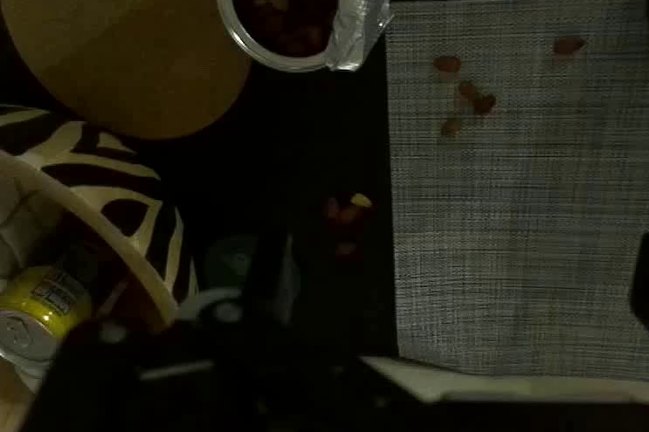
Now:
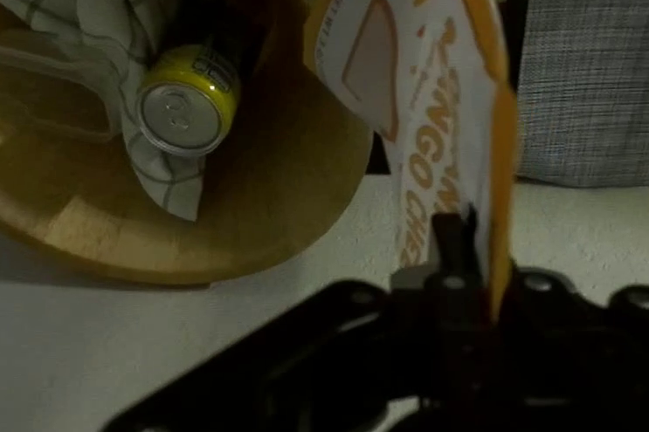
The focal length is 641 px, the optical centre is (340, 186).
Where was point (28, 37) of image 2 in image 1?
out of view
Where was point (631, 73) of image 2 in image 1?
[507, 271]
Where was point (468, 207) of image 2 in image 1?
moved
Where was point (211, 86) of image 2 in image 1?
[48, 311]
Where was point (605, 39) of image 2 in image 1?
[474, 240]
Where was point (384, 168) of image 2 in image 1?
hidden
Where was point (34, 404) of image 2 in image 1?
out of view
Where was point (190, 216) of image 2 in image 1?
hidden
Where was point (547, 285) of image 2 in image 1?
on the gripper
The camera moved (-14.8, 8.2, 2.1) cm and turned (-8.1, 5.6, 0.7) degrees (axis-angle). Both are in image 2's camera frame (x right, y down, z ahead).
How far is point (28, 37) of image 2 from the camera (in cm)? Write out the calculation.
Match in image 1: out of view, so can't triangulate
Depth ≈ 40.5 cm
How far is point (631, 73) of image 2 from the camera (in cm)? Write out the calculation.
Match in image 1: (507, 271)
Lens distortion: small
With the camera's turn undone = (507, 271) rotated by (8.1, -5.6, -0.7) degrees = (441, 177)
Shift in x = 441 - 631 = -190 px
Pixels from centre = 441 - 340 = 101 px
Depth = (focal length × move right - pixels from centre × move ahead) / shift = (641 × (-14.8) - 101 × 2.1) / (-190) = (-9486.8 - 212.1) / (-190) = -9698.9 / (-190) = 51.0 cm
